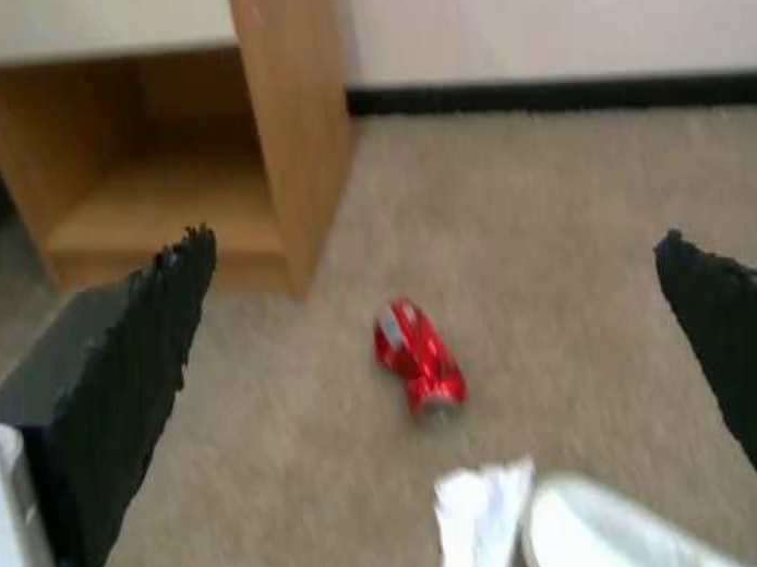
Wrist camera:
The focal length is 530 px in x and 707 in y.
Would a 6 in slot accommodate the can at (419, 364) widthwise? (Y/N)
Y
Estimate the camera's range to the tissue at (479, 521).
19.2 in
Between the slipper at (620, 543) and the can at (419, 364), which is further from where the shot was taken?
The can
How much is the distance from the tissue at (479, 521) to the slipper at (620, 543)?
4.7 in
